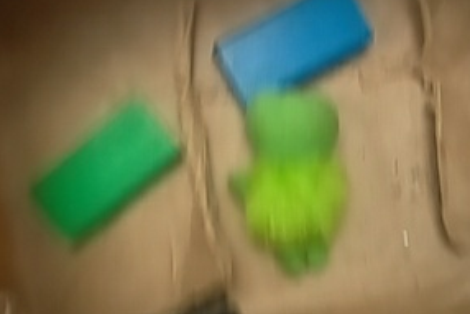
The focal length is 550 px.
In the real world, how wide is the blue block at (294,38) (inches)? Roughly 1.3 in.
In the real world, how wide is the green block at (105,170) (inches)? Roughly 1.3 in.
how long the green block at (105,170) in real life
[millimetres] Roughly 65 mm.
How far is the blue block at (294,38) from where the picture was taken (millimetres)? Roughly 234 mm.
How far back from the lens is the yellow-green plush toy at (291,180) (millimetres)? Roughly 222 mm.
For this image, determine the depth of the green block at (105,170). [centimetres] Roughly 23.6 cm.
